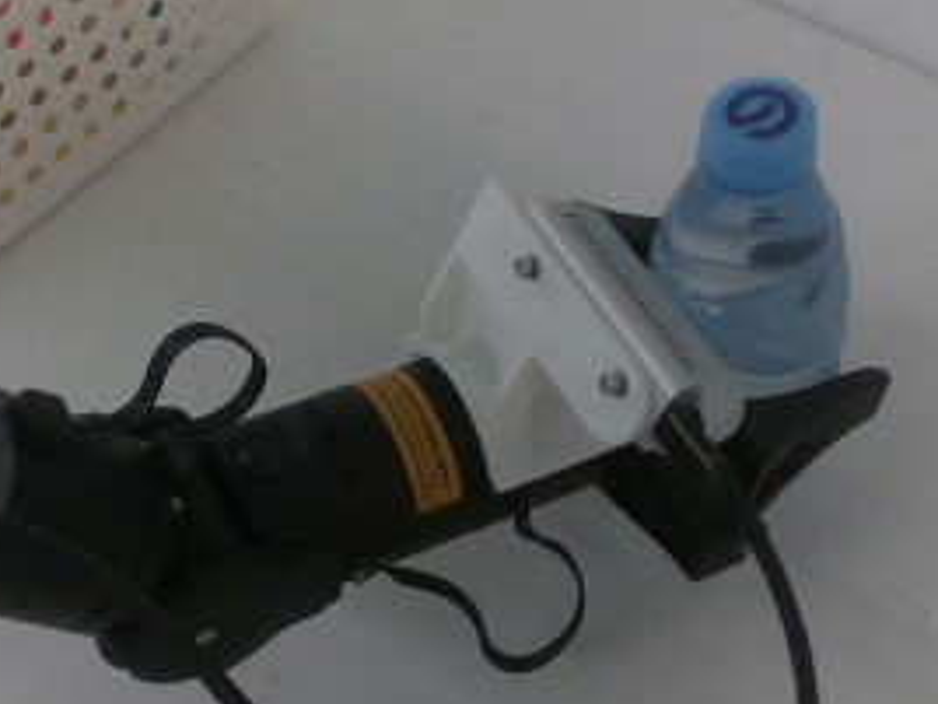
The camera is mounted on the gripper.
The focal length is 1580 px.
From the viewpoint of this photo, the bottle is 17.6 inches away.
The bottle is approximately 2.1 inches in width.
